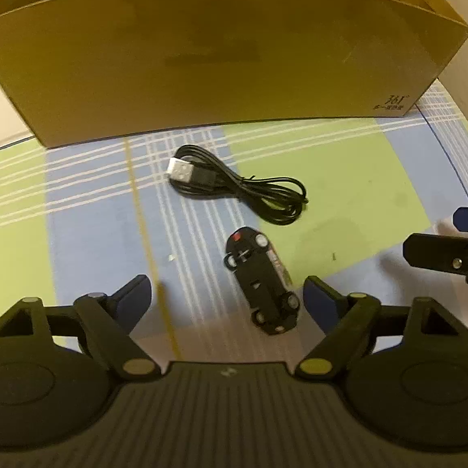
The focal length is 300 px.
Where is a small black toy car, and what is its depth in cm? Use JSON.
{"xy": [265, 282], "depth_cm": 16.3}
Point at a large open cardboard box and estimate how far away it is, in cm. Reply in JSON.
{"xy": [221, 55], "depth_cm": 16.0}
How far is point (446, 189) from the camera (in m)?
0.23
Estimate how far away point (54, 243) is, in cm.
18.3
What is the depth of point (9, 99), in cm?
14.7
